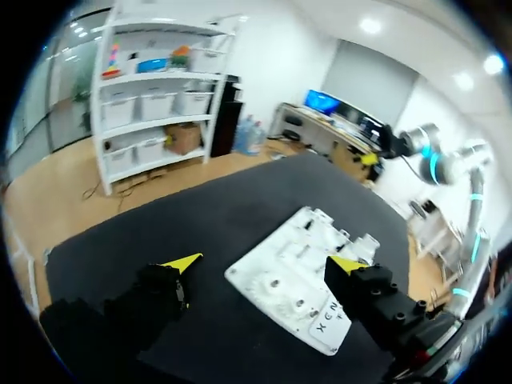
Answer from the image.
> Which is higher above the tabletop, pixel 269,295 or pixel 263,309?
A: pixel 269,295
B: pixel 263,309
A
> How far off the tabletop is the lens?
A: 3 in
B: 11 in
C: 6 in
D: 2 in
B
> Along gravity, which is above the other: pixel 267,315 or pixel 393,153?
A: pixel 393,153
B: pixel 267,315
A
